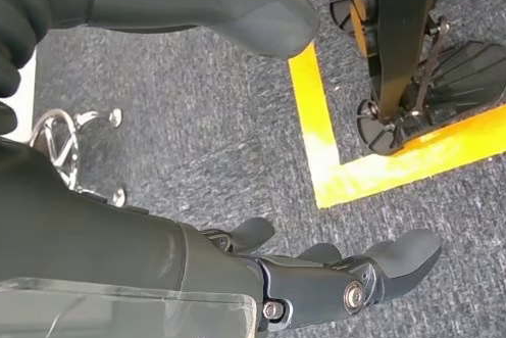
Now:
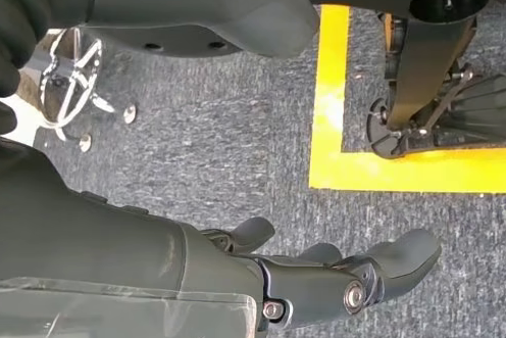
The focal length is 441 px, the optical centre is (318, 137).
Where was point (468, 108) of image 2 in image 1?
[450, 81]
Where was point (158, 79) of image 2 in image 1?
[140, 154]
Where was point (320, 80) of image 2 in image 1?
[301, 104]
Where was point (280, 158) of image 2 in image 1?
[282, 191]
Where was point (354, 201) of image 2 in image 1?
[367, 207]
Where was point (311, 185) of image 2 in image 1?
[320, 206]
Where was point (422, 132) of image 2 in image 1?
[415, 113]
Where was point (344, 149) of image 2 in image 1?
[343, 161]
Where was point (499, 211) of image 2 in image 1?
out of view
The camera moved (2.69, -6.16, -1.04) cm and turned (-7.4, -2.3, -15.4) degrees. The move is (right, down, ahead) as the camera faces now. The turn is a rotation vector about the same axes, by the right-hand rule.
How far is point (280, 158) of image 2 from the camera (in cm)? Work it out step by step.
Same point in image 1: (282, 191)
Lens distortion: small
Corrected for the turn = (282, 191) rotated by (7.4, 2.3, 15.4) degrees = (294, 125)
Parallax in y = 125 - 158 = -33 px
Pixels from centre = 125 - 137 = -12 px
Depth = (focal length × move down - pixels from centre × move ahead) / parallax = (441 × (-6.16) - (-12) × (-1.04)) / (-33) = (-2716.56 - 12.48) / (-33) = -2729.04 / (-33) = 82.7 cm
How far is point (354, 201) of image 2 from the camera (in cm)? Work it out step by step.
Same point in image 1: (367, 207)
Lens distortion: small
Corrected for the turn = (367, 207) rotated by (7.4, 2.3, 15.4) degrees = (371, 163)
Parallax in y = 163 - 201 = -38 px
Pixels from centre = 163 - 137 = 26 px
Depth = (focal length × move down - pixels from centre × move ahead) / parallax = (441 × (-6.16) - 26 × (-1.04)) / (-38) = (-2716.56 - (-27.04)) / (-38) = -2689.52 / (-38) = 70.8 cm
